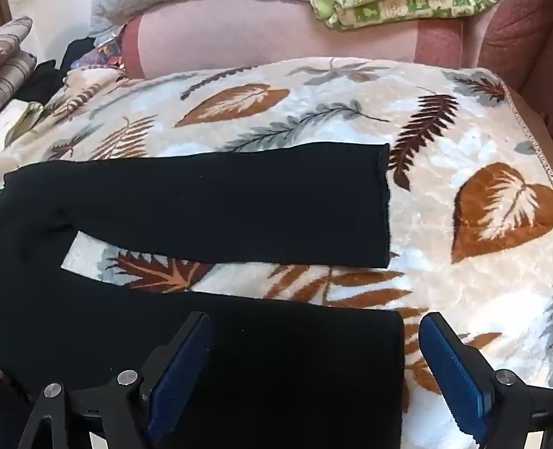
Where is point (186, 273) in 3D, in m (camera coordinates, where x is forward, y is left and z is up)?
(0.222, 0.071, -0.037)

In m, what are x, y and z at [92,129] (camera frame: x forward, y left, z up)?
(0.424, 0.325, 0.166)

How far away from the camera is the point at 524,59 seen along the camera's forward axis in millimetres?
365

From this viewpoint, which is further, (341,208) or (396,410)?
(341,208)

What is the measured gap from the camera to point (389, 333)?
152mm

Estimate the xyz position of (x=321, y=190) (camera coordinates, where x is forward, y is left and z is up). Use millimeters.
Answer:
(209, -32, 24)

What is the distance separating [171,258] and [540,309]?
29.8 cm

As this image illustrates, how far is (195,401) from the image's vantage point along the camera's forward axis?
5.66 inches

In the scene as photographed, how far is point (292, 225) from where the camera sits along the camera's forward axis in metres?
0.20

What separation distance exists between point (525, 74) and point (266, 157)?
590 millimetres

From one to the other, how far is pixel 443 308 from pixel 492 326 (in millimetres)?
40

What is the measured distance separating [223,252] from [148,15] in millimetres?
677

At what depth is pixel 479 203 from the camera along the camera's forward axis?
0.23m

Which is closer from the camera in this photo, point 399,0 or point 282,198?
point 282,198

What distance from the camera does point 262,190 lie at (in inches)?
9.12

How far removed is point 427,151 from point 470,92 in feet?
0.72

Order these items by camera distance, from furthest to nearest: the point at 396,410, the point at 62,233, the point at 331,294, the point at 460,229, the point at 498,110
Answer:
the point at 498,110 > the point at 62,233 > the point at 460,229 > the point at 331,294 > the point at 396,410

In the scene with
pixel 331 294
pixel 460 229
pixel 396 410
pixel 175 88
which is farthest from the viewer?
pixel 175 88

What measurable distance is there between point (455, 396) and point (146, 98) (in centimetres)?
58.0

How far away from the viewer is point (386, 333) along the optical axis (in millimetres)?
152

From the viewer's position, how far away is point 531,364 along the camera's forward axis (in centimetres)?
12.1

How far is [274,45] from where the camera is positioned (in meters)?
0.52

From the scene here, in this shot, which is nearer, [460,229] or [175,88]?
[460,229]
